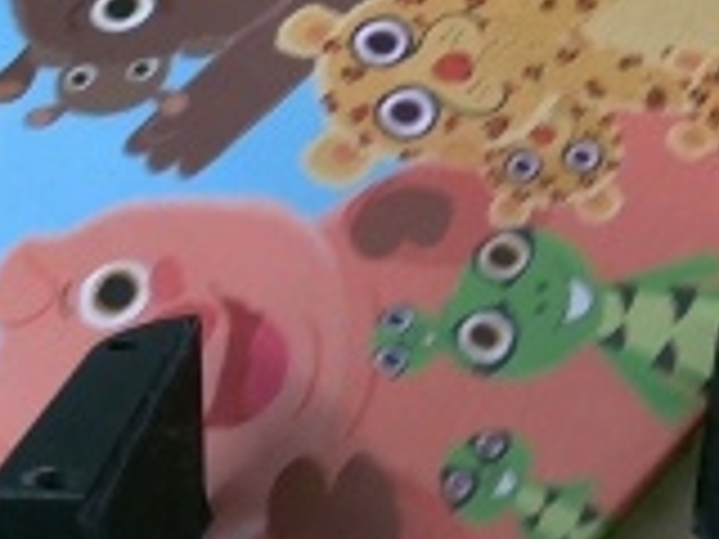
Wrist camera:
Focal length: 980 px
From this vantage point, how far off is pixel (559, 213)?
11.1 centimeters
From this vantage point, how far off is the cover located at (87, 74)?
14.7 centimeters
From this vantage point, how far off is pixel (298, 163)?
12.6 centimeters
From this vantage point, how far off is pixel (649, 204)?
10.9 centimeters
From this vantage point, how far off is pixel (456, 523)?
9.3 centimeters
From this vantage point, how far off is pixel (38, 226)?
12.7 centimeters
